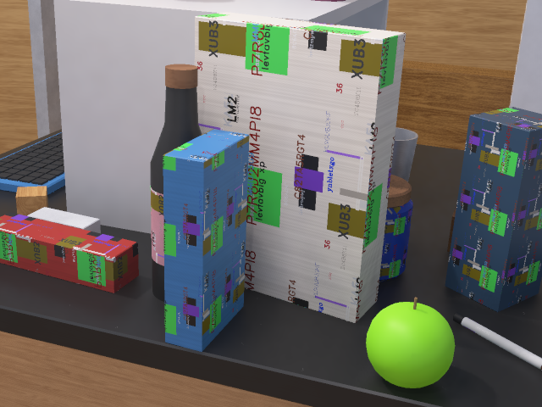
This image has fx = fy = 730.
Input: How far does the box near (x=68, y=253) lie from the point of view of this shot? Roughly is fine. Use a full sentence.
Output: In this image, the depth of the box near (x=68, y=253) is roughly 745 mm.
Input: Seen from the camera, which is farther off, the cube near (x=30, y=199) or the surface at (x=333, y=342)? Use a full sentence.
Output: Comparing how far the cube near (x=30, y=199) and the surface at (x=333, y=342) are from the camera, the farther is the cube near (x=30, y=199).
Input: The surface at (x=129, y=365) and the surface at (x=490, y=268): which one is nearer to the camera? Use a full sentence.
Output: Looking at the surface at (x=129, y=365) and the surface at (x=490, y=268), what sits nearer the lens is the surface at (x=490, y=268).
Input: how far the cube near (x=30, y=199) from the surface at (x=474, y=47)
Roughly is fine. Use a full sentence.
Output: distance from the cube near (x=30, y=199) to the surface at (x=474, y=47) is roughly 2983 mm
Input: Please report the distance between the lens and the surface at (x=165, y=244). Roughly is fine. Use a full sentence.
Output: From the viewpoint of this photo, the surface at (x=165, y=244) is 621 mm away.
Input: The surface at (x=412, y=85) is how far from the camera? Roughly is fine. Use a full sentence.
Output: The surface at (x=412, y=85) is at a depth of 3201 mm.
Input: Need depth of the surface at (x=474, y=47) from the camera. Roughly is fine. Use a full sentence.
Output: Measured from the camera, the surface at (x=474, y=47) is 3480 mm away.
